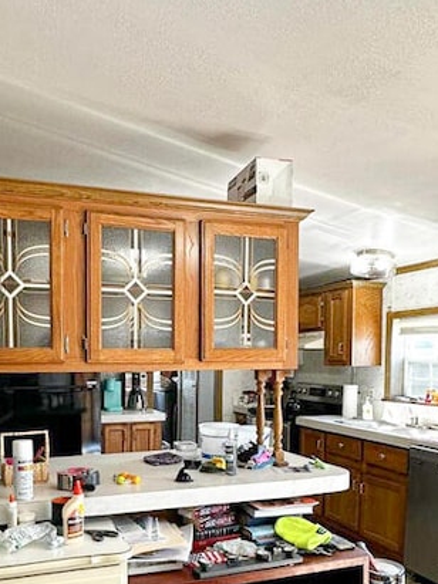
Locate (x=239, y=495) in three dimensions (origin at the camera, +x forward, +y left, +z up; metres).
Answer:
(2.01, -0.08, -0.83)

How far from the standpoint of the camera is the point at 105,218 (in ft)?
6.88

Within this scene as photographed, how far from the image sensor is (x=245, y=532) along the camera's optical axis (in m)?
2.06

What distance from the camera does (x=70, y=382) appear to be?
14.6 ft

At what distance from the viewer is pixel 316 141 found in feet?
8.48

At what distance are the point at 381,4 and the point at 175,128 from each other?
41.5 inches

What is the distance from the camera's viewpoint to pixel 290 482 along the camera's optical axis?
211 centimetres

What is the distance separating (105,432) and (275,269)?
2.93 m

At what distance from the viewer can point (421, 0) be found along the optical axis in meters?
1.68

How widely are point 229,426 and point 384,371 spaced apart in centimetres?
283

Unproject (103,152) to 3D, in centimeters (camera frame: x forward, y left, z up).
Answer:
(285, 63, 70)

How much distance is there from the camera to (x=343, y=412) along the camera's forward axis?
4.91m

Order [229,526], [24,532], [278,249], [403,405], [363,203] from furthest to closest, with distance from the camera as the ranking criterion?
1. [403,405]
2. [363,203]
3. [278,249]
4. [229,526]
5. [24,532]

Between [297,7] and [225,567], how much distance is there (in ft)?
6.03

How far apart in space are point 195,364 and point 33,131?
1.41 meters

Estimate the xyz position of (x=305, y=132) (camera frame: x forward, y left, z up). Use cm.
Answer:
(250, -36, 66)

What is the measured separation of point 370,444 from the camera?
13.1ft

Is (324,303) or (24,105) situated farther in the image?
(324,303)

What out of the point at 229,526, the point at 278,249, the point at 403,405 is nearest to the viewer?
the point at 229,526

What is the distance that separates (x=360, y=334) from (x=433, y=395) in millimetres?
821

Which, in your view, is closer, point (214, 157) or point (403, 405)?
point (214, 157)

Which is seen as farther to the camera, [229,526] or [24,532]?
[229,526]

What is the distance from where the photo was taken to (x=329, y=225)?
3896mm
